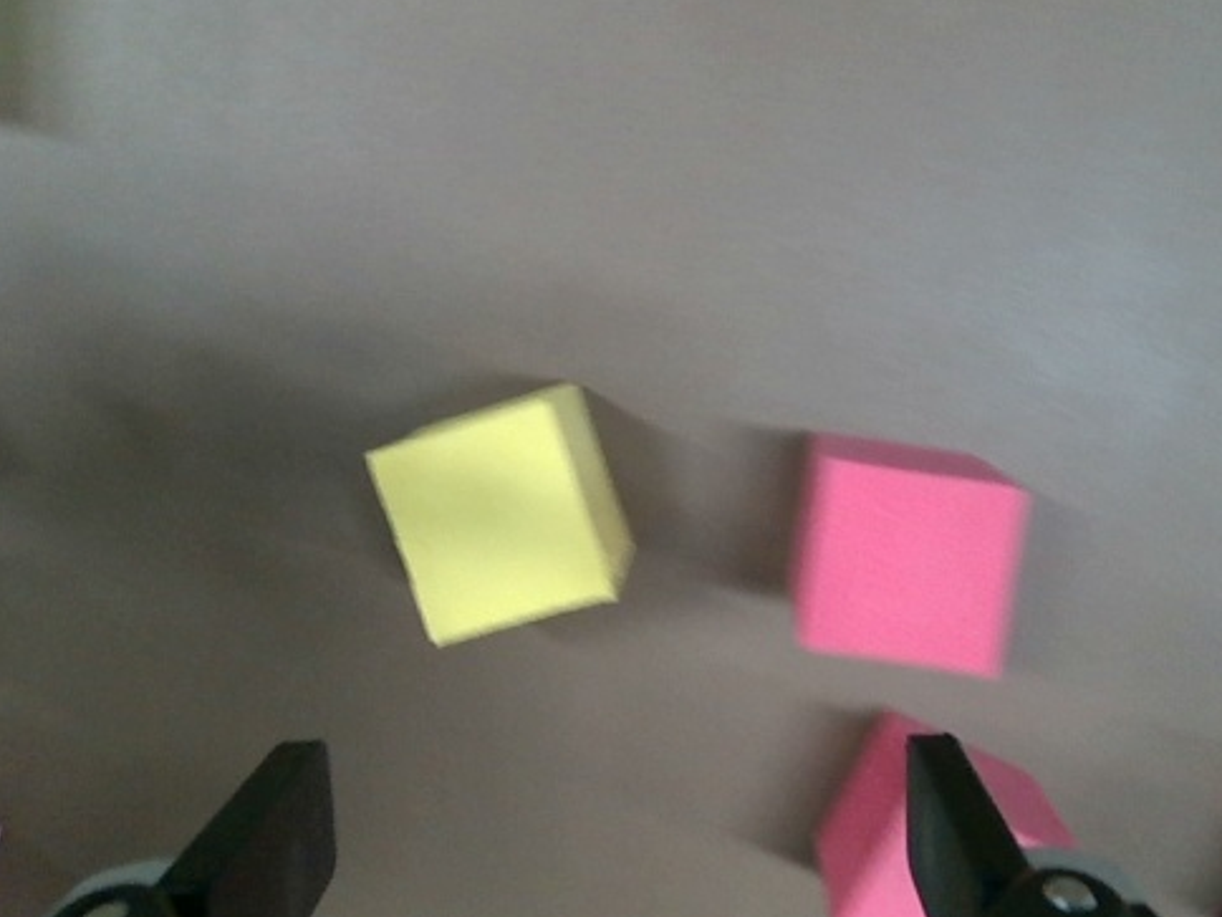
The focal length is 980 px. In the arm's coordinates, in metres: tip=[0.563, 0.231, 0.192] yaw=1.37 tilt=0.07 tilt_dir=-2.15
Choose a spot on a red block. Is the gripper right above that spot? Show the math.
Red block: pixel (879, 877)
Spot straight below the gripper: (684, 508)
Error right in the picture ≈ 0.063 m
Error up in the picture ≈ -0.105 m
Picture right, in the arm's axes = (cos(yaw), sin(yaw)) = (cos(1.37), sin(1.37)) = (0.199, 0.980)
Picture up, in the arm's axes = (-sin(yaw), cos(yaw)) = (-0.980, 0.199)
Move = error right × picture right + error up × picture up = 0.063 × (0.199, 0.980) + (-0.105) × (-0.980, 0.199) = (0.115, 0.041) m
Goal = tip + move = (0.563, 0.231) + (0.115, 0.041) = (0.678, 0.272) m
Distance to move = √(0.115² + 0.041²) = 0.122 m
Lined up (within 0.02 m)? 0.122 ≥ 0.02, so no
